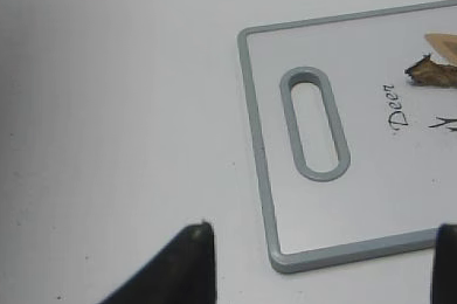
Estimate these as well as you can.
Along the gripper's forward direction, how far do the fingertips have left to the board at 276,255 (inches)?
8.1 inches
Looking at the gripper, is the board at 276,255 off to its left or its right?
left
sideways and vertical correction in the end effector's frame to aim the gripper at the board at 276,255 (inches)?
left: 1.0 inches; down: 5.4 inches
